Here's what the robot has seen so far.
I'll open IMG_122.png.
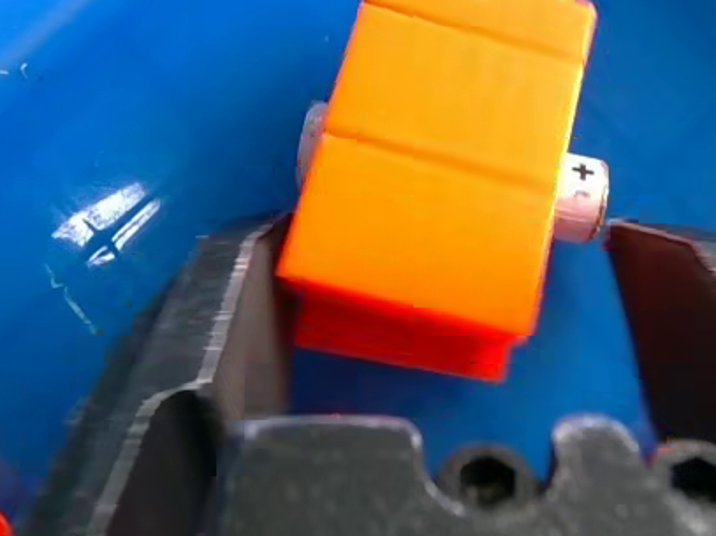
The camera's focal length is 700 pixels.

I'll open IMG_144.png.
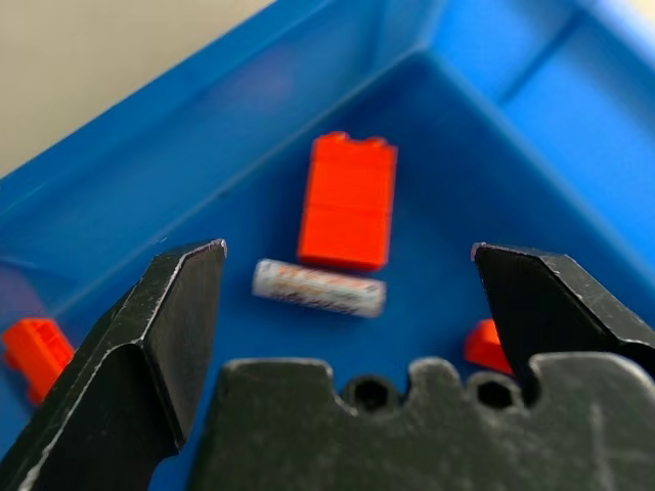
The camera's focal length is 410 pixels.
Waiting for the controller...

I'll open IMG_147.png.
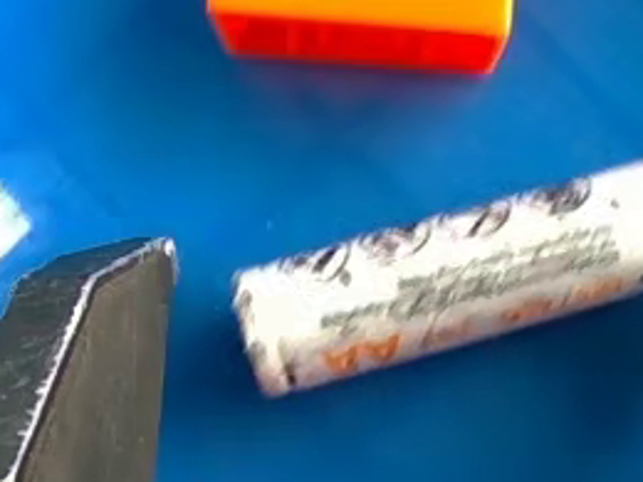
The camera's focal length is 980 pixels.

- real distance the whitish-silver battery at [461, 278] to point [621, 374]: 25 mm
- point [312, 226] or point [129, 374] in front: point [129, 374]
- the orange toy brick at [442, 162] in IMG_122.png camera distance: 87 mm
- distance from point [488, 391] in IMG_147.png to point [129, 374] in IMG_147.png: 43 mm
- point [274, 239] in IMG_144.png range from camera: 182 mm
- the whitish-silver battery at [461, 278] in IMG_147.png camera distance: 98 mm
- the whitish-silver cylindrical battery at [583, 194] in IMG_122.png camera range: 104 mm
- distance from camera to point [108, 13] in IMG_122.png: 116 mm
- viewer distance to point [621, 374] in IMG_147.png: 109 mm
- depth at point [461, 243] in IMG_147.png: 99 mm
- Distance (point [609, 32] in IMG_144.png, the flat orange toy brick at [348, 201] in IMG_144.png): 107 mm
